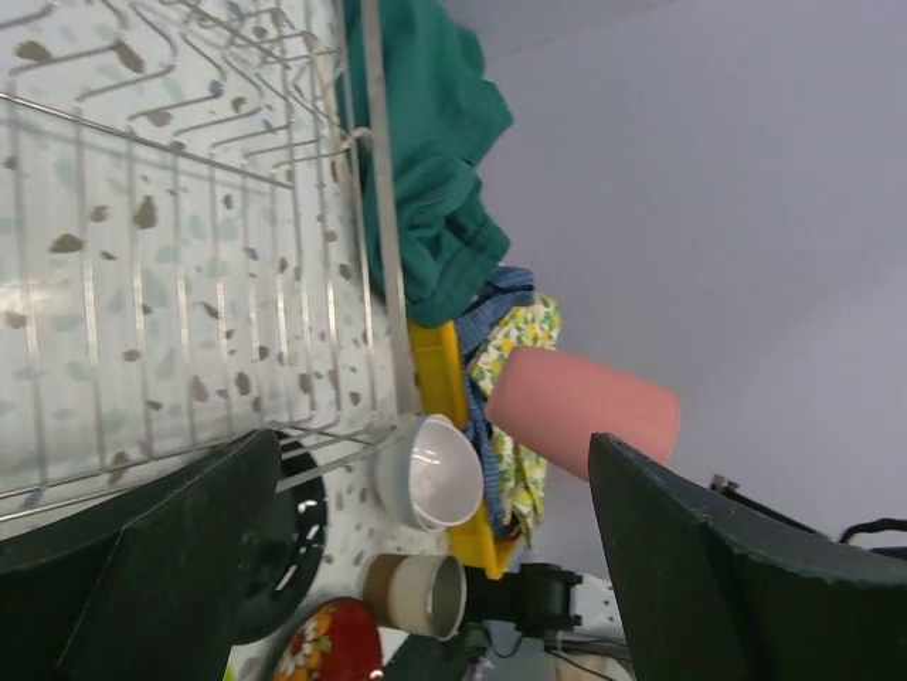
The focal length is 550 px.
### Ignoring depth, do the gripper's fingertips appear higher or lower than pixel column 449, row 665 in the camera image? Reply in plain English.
In the camera image, the gripper's fingertips appear higher than pixel column 449, row 665.

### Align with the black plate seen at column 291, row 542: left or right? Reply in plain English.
Compared with the jaws, the black plate seen at column 291, row 542 is off to the left.

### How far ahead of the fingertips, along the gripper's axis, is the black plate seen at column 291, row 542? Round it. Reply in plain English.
Counting only the direction the gripper points, the black plate seen at column 291, row 542 is ahead of the jaw tips by 4 in.

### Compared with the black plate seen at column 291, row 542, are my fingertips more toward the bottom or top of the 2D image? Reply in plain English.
The fingertips are nearer the top of the 2D image than the black plate seen at column 291, row 542.

